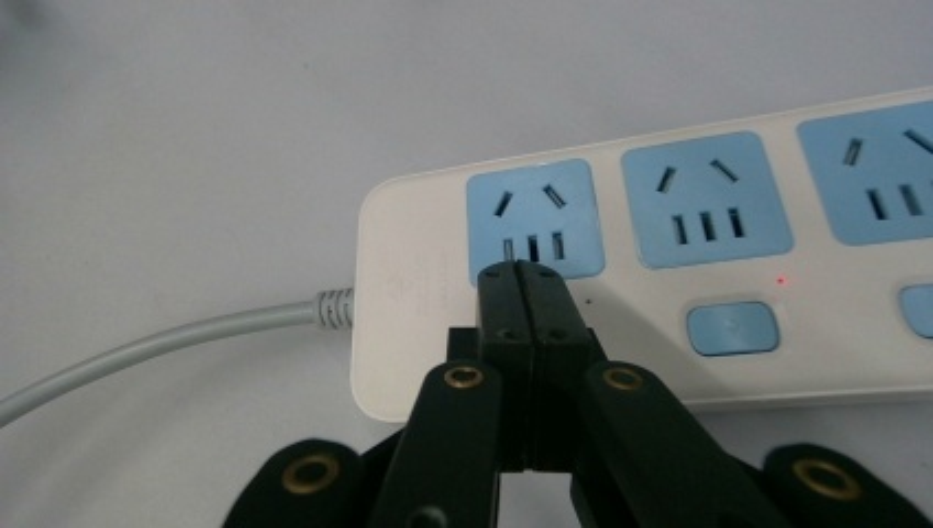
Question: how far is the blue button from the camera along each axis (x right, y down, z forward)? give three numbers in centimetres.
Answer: (5.9, 1.4, 10.4)

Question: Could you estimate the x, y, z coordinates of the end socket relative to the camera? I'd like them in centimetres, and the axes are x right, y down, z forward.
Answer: (1.8, -1.2, 12.5)

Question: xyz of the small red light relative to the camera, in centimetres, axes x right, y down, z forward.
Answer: (7.0, 0.4, 10.5)

